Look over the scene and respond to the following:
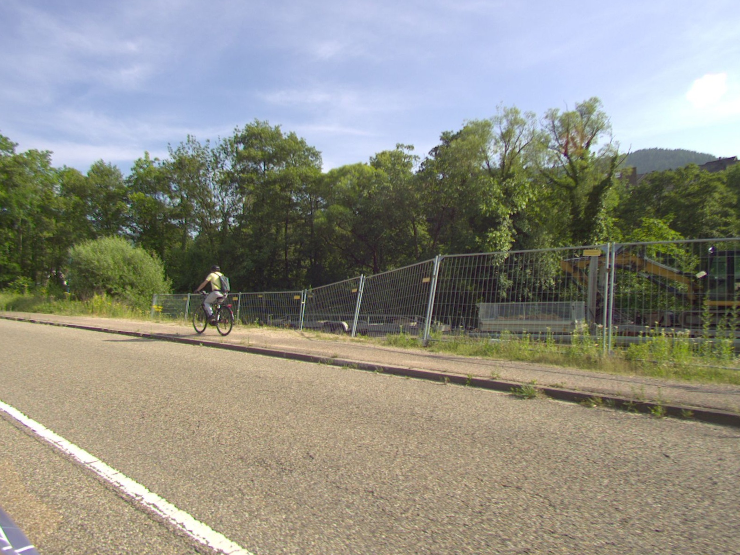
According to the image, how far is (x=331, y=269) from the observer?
114 ft

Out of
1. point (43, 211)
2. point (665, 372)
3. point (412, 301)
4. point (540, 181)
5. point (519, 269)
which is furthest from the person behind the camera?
point (43, 211)

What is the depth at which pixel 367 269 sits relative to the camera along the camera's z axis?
3542cm

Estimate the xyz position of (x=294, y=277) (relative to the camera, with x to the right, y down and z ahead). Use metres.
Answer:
(-5.39, 0.03, 32.89)

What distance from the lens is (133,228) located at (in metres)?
43.0

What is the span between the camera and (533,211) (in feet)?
80.9

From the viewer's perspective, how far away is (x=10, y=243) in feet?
122

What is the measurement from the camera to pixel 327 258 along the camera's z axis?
33.4 metres

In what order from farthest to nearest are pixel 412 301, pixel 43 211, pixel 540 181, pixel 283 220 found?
pixel 43 211
pixel 283 220
pixel 540 181
pixel 412 301

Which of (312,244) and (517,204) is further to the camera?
(312,244)

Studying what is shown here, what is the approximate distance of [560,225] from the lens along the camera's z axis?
1114 inches

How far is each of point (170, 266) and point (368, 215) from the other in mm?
20322

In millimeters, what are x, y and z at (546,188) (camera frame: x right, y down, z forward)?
(10701, -5288, 28574)

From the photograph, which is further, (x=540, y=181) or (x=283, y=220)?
(x=283, y=220)

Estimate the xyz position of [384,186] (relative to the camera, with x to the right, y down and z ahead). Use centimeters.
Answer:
(75, -476, 2514)

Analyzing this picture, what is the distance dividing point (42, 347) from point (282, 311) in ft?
66.7

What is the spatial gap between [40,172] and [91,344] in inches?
1713

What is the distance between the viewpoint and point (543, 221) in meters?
24.4

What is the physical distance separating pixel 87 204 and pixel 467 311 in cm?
3270

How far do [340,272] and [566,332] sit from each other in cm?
2268

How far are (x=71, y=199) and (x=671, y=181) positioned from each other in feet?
207

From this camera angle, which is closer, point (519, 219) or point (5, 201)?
point (519, 219)

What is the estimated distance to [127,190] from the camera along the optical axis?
37.6m
